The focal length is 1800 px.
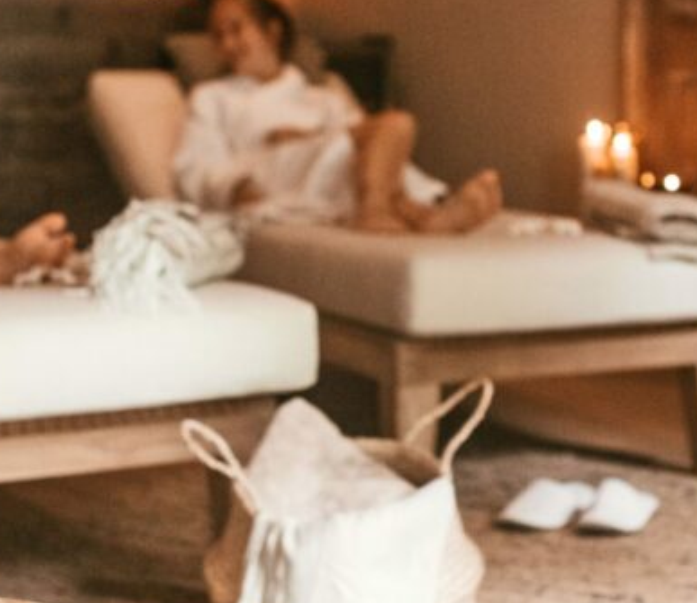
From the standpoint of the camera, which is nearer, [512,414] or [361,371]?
[361,371]

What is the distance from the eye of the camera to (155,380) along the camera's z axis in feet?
8.77

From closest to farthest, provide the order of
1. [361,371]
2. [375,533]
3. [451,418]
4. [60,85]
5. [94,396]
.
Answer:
[375,533]
[94,396]
[361,371]
[451,418]
[60,85]

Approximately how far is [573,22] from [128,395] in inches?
133

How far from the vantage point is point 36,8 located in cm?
496

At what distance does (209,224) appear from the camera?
301 centimetres

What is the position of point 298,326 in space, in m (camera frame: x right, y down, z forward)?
(-0.08, 0.04, 2.82)

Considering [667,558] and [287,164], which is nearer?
[667,558]

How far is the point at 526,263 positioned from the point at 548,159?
8.38ft

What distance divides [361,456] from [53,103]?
265 centimetres

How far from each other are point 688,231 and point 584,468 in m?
0.54

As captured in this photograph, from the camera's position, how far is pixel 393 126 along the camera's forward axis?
13.3ft

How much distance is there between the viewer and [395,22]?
20.1 feet

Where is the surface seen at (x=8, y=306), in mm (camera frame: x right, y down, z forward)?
(-502, 8, 2640)

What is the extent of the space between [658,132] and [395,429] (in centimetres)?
255

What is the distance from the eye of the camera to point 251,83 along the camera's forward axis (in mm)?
4515

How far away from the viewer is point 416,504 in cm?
226

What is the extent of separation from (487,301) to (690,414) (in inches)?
21.3

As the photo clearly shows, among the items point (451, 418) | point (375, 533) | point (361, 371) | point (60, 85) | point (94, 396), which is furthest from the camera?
point (60, 85)

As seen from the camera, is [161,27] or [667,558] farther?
[161,27]

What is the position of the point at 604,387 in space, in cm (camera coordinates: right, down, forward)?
(64, 22, 455)

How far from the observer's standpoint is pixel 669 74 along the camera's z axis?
5.47 m

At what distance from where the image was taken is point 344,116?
4.60 meters
